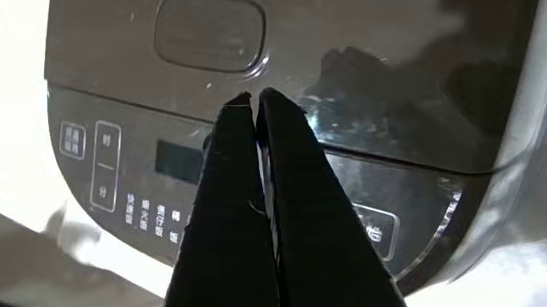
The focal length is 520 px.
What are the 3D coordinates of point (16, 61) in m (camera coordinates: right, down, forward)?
(-0.329, -0.118, 0.623)

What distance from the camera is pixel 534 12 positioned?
6.67 inches

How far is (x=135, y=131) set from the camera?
0.824 ft

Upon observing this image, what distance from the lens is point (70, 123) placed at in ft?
0.911

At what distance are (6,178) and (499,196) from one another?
60.5 centimetres

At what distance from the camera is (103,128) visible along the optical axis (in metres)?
0.264

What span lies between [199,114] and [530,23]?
0.427 ft

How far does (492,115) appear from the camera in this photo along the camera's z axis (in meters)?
0.175

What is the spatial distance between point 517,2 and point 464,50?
2.1 cm

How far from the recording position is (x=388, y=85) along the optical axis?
184mm

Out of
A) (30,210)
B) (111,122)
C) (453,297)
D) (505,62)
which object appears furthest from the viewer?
(30,210)

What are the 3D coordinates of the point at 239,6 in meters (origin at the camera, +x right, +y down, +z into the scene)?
(-0.015, -0.062, 0.213)

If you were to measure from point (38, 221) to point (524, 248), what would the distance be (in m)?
0.503

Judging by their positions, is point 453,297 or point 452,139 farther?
point 453,297

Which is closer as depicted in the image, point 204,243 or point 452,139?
point 204,243

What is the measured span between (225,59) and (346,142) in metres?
0.064

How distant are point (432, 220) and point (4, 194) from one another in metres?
0.598

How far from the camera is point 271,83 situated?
0.683 feet

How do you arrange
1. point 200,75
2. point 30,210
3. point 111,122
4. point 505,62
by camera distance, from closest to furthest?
1. point 505,62
2. point 200,75
3. point 111,122
4. point 30,210

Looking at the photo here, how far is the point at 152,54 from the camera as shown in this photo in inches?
9.42

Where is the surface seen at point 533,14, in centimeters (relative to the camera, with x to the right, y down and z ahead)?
(8.2, -4.4, 16.9)

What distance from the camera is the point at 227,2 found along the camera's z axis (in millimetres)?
216
